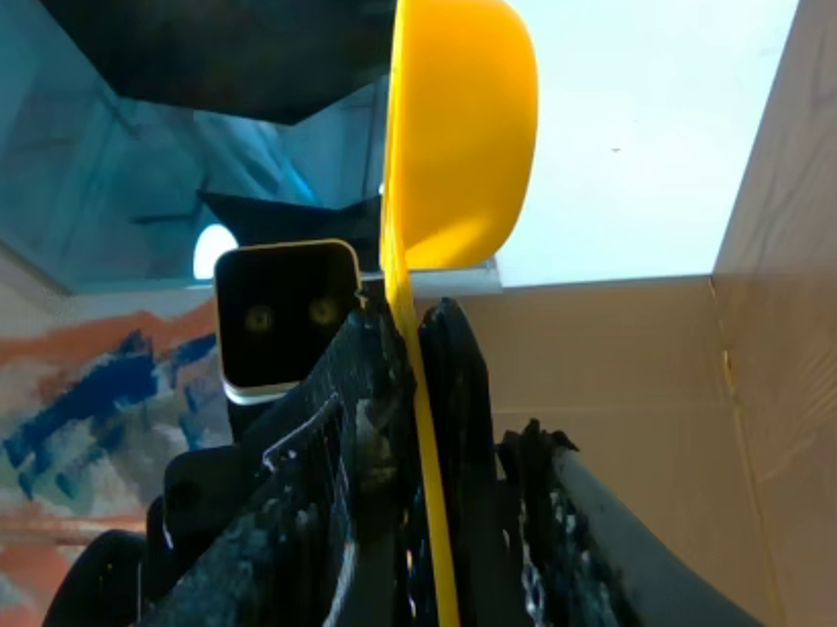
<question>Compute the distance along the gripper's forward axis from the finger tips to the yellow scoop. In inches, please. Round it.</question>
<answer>2</answer>
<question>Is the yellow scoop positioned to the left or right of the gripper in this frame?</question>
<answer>right</answer>
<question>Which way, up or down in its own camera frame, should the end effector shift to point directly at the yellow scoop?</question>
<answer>up</answer>
